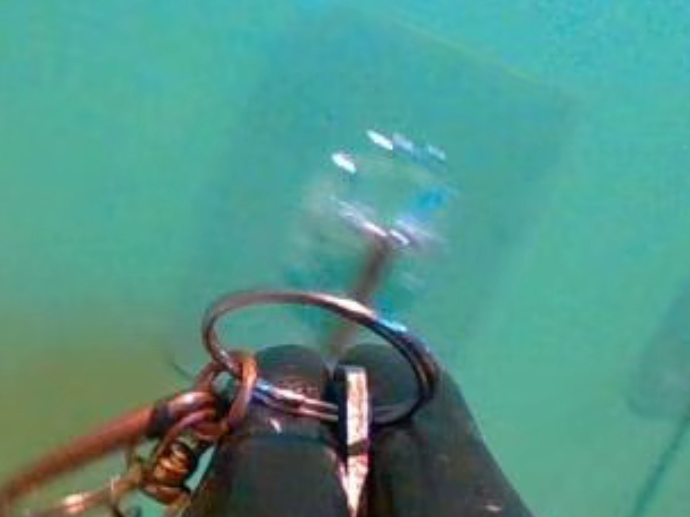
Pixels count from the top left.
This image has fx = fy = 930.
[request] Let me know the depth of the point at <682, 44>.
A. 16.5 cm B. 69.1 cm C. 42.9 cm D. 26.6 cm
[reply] A
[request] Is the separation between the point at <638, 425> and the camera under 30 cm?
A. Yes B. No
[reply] A
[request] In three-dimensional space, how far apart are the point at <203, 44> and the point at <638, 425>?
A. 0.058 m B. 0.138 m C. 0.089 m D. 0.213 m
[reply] B
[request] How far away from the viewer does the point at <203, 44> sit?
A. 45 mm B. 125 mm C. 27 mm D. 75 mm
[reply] B
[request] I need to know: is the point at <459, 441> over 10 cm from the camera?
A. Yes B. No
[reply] B
